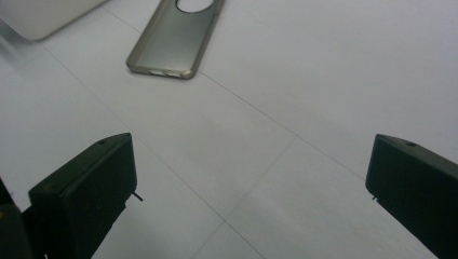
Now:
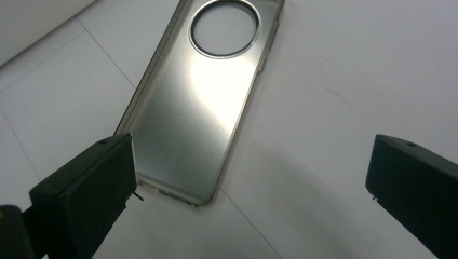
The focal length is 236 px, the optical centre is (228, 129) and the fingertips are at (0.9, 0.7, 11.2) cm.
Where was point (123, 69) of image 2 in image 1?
[133, 25]
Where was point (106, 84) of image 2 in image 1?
[122, 34]
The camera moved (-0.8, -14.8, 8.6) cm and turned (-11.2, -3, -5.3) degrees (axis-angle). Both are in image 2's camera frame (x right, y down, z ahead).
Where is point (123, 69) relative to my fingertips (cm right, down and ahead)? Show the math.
Match in image 1: (133, 25)
Lens distortion: small
Without the rotation = (133, 25) rotated by (11.2, 3, 5.3) degrees = (150, -42)
Shift in y = -42 - 69 = -111 px
Pixels from centre = -42 - 129 = -171 px
Depth = (focal length * move down - pixels from centre * move ahead) / shift = (236 * (-14.8) - (-171) * 8.6) / (-111) = (-3492.8 - (-1470.6)) / (-111) = -2022.2 / (-111) = 18.2 cm
Right of the camera = (x - centre x) * depth / focal length = (123 - 228) * 18.2 / 236 = -8.1 cm
Down from the camera = (y - centre y) * depth / focal length = (69 - 129) * 18.2 / 236 = -4.6 cm
From the fingertips = (right, down, depth) - fingertips = (-8.1, -4.6, 18.2) - (0.9, 0.7, 11.2) = (-9.0, -5.3, 7.0) cm
If I closed now, would that point be between the fingertips? no
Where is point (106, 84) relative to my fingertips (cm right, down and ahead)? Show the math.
Match in image 1: (122, 34)
Lens distortion: small
Without the rotation = (122, 34) rotated by (11.2, 3, 5.3) degrees = (138, -32)
Shift in y = -32 - 84 = -116 px
Pixels from centre = -32 - 129 = -161 px
Depth = (focal length * move down - pixels from centre * move ahead) / shift = (236 * (-14.8) - (-161) * 8.6) / (-116) = (-3492.8 - (-1384.6)) / (-116) = -2108.2 / (-116) = 18.2 cm
Right of the camera = (x - centre x) * depth / focal length = (106 - 228) * 18.2 / 236 = -9.4 cm
Down from the camera = (y - centre y) * depth / focal length = (84 - 129) * 18.2 / 236 = -3.5 cm
From the fingertips = (right, down, depth) - fingertips = (-9.4, -3.5, 18.2) - (0.9, 0.7, 11.2) = (-10.3, -4.2, 7.0) cm
If I closed now, would that point be between the fingertips? no
